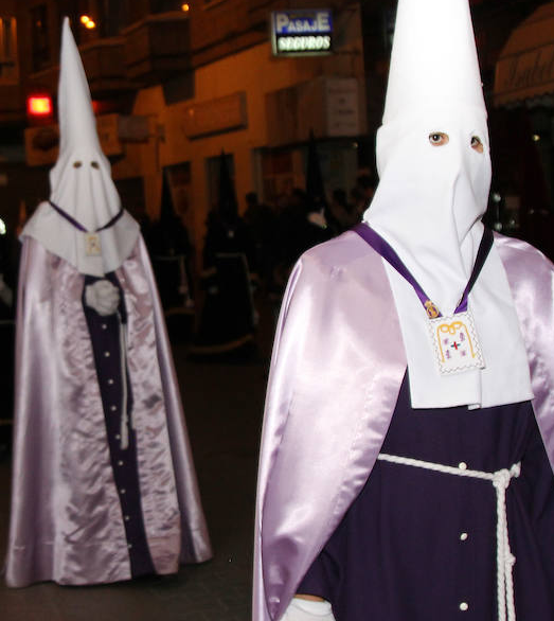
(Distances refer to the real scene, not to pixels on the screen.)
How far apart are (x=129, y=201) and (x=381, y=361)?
34.9 m

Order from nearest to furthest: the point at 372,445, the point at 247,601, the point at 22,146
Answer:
1. the point at 372,445
2. the point at 247,601
3. the point at 22,146

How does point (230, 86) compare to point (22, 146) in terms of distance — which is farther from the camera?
point (22, 146)

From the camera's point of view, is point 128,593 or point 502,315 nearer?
point 502,315

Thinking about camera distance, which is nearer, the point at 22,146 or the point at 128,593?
the point at 128,593

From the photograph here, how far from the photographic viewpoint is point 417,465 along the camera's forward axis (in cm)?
330

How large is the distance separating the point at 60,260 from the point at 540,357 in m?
4.34

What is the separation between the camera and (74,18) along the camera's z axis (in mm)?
38042

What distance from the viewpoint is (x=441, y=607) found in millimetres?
3286

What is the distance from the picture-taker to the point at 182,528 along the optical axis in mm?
7315

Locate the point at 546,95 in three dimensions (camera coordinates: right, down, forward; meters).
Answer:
(2.98, -2.38, 15.58)

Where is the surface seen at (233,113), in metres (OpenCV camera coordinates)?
(-0.92, -4.16, 29.62)

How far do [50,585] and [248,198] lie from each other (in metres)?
17.1

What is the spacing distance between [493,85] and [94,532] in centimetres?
1244

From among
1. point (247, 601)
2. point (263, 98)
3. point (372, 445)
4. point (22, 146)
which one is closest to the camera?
point (372, 445)

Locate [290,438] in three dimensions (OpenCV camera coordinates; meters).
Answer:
(0.03, 0.31, 3.37)

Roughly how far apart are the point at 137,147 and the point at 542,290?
112 ft

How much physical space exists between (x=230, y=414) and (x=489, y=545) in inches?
362

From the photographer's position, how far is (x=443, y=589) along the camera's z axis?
3.29 metres

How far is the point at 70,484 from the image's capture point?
23.4 feet

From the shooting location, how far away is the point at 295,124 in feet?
86.6

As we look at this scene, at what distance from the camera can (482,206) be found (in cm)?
341

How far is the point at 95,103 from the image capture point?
38.0 meters
